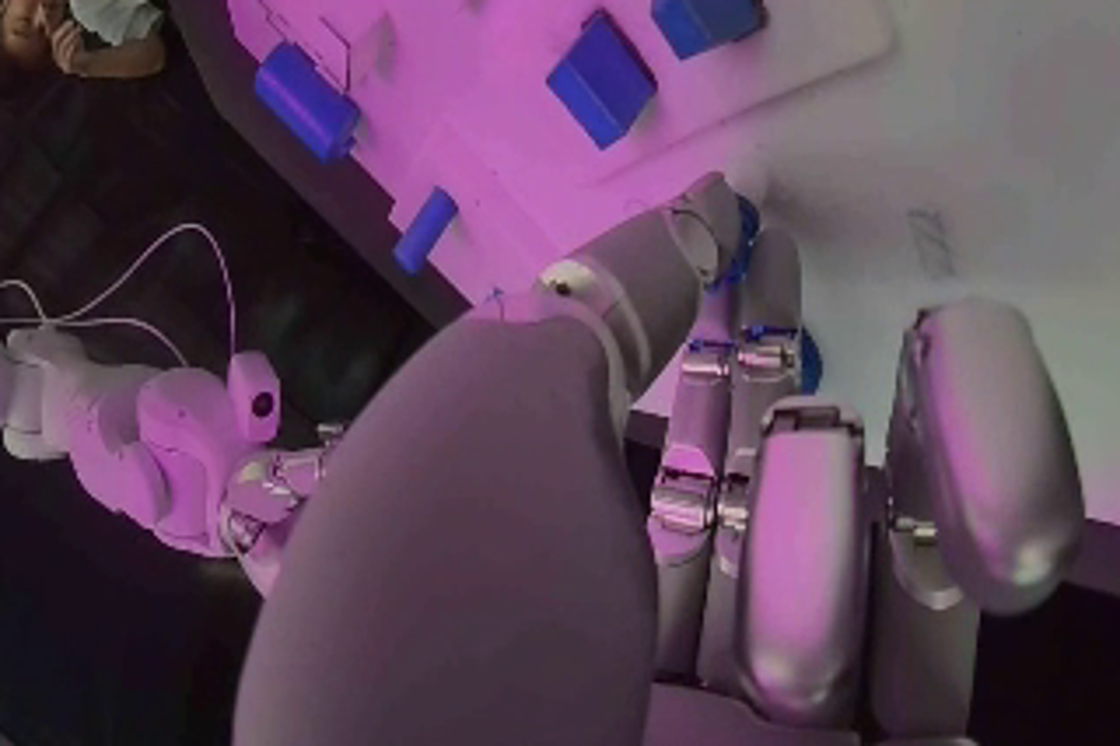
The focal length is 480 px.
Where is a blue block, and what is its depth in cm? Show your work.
Position in the image: (600, 78)
Edge pixels: (574, 45), (636, 121)
Size in the image = √((636 - 574)² + (121 - 45)²) = 98 px
Actual size ≈ 2.1 cm
Distance from the camera = focal length · actual size / size in the image = 480 · 2.1 / 98 = 10.3 cm
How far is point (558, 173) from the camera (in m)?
0.184
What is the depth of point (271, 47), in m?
0.232
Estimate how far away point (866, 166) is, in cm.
10.3
